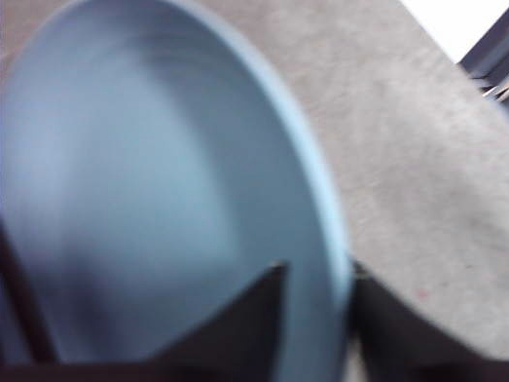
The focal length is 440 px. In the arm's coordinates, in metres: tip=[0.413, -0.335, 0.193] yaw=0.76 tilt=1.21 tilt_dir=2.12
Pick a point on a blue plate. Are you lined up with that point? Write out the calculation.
Blue plate: pixel (146, 198)
Where the gripper would land, going straight down: (321, 294)
Gap right in the picture ≈ -0.051 m
Gap up in the picture ≈ 0.062 m
Picture right, in the arm's axes = (cos(yaw), sin(yaw)) = (cos(0.76), sin(0.76)) = (0.725, 0.689)
Picture up, in the arm's axes = (-sin(yaw), cos(yaw)) = (-0.689, 0.725)
Move = gap right * picture right + gap up * picture up = -0.051 * (0.725, 0.689) + 0.062 * (-0.689, 0.725) = (-0.080, 0.010) m
New position = tip + move = (0.413, -0.335) + (-0.080, 0.010) = (0.333, -0.325) m
Length of the move = sqrt((-0.080)^2 + 0.010^2) = 0.081 m
Lined up (within 0.02 m)? 0.081 >= 0.02, so no
